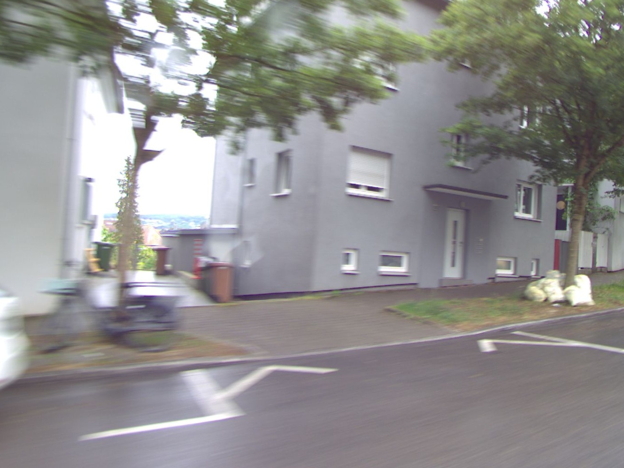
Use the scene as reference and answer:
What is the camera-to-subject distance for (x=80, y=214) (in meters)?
12.6

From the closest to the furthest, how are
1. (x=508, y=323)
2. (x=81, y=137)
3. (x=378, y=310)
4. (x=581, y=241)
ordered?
1. (x=508, y=323)
2. (x=378, y=310)
3. (x=81, y=137)
4. (x=581, y=241)

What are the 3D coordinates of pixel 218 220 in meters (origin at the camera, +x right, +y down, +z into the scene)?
(-3.84, -0.51, 18.85)

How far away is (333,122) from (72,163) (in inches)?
225

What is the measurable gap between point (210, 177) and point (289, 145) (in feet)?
26.4

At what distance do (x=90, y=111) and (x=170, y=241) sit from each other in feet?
15.3

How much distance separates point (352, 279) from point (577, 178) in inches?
232

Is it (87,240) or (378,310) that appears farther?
(87,240)

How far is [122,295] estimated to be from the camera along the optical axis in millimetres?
6539

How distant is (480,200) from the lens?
14.6 meters

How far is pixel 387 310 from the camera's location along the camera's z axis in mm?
9489

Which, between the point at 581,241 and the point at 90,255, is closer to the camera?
the point at 90,255

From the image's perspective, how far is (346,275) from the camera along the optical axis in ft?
39.2

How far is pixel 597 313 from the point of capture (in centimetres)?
979

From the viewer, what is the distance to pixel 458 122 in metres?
9.99

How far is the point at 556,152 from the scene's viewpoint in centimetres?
1018

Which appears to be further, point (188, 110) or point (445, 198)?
point (445, 198)

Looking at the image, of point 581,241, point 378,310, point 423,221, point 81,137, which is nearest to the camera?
point 378,310

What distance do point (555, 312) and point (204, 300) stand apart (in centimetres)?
739

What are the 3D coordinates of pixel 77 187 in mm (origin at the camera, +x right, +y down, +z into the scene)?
(-5960, -1144, 11667)

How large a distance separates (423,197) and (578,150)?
13.2 ft

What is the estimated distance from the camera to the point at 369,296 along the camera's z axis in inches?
432

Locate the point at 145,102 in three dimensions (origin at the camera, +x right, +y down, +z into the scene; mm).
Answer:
(-2418, -1835, 6651)
